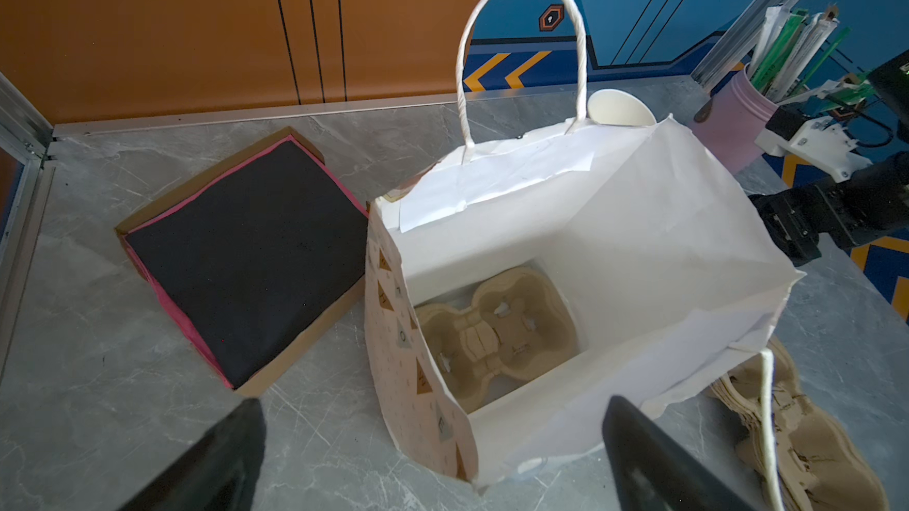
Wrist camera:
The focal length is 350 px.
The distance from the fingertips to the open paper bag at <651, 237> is 0.243 m.
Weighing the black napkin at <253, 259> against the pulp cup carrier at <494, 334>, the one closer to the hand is the pulp cup carrier.
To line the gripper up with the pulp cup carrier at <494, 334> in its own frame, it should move 0.060 m to the right and 0.176 m down.
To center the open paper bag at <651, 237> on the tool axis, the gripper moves 0.166 m to the right and 0.045 m down.
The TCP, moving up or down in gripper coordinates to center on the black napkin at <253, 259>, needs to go 0.110 m down.
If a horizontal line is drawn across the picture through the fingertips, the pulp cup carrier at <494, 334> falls above it.
